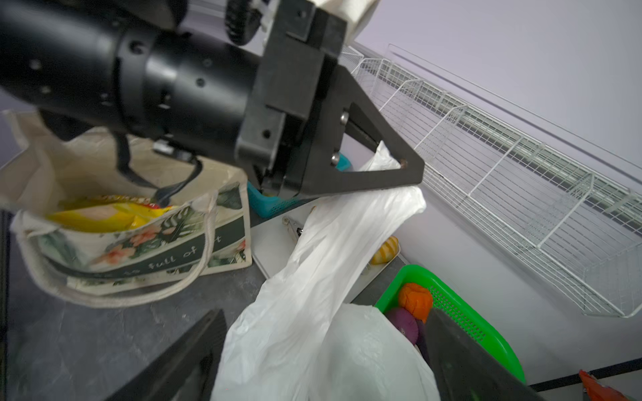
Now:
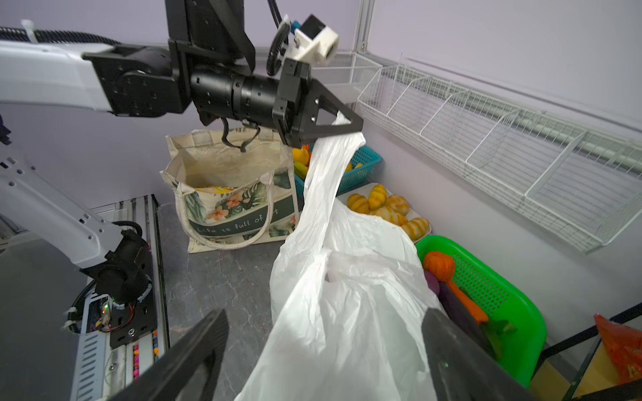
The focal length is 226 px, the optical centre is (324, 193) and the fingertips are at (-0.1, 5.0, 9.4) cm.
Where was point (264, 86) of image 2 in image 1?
[218, 64]
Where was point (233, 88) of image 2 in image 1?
[121, 54]
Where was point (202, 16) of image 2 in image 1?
out of view
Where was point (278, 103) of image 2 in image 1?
[258, 119]
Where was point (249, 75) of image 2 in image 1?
[173, 29]
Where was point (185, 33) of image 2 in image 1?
out of view
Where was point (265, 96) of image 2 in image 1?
[220, 91]
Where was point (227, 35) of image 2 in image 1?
out of view
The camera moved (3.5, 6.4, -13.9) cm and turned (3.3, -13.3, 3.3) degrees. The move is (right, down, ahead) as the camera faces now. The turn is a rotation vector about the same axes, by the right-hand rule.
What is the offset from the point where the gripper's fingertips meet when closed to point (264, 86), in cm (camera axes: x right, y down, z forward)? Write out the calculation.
Same point in image 1: (218, 64)
Lens distortion: small
With the camera's turn undone = (218, 64) rotated by (-3.3, 13.3, -3.3) degrees = (273, 94)
Disparity in x = 273 − 264 = 9 px, too small to triangulate
Estimated depth ≈ 25.5 cm
Right of the camera ≈ -6.7 cm
Down from the camera ≈ -11.3 cm
From the fingertips = (right, down, depth) − fingertips = (-6.7, -11.3, 25.5) − (-0.1, 5.0, 9.4) = (-6.6, -16.3, 16.1) cm
Between the fingers? no
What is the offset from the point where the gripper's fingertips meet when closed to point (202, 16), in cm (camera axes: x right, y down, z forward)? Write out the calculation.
Same point in image 1: out of view, so can't triangulate
Estimated depth ≈ 21.0 cm
Right of the camera ≈ -11.4 cm
Down from the camera ≈ -15.4 cm
From the fingertips = (right, down, depth) − fingertips = (-11.4, -15.4, 21.0) − (-0.1, 5.0, 9.4) = (-11.3, -20.4, 11.6) cm
Between the fingers? no
